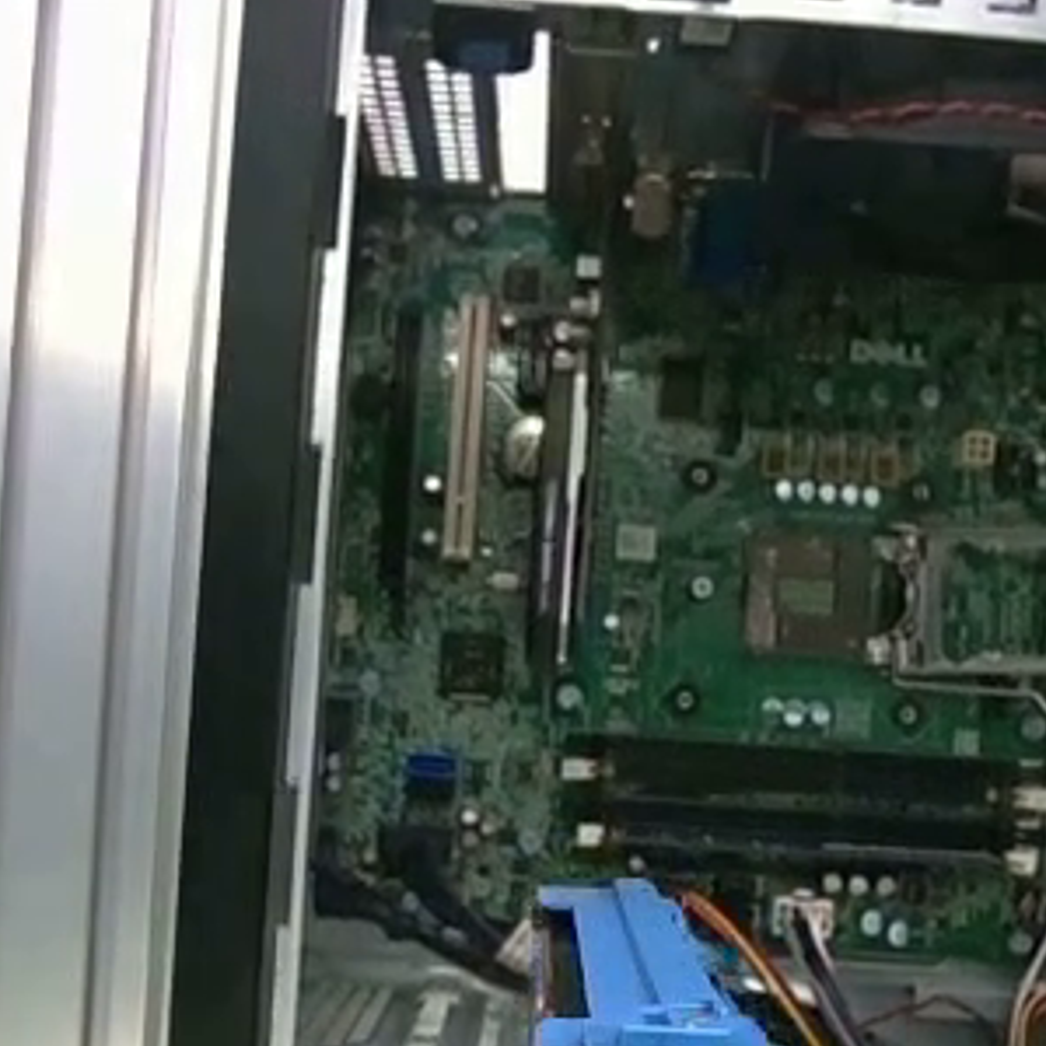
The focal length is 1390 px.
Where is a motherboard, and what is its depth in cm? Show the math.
Location: (715, 578)
Endpoints: (680, 882), (740, 266)
Apparent size = sqrt((740 - 680)**2 + (882 - 266)**2) = 619 px
True size ~ 20.6 cm
Depth = focal length * true size / apparent size = 1390 * 20.6 / 619 = 46.3 cm
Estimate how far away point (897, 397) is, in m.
0.467
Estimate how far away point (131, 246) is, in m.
0.483
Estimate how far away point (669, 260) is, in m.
0.467
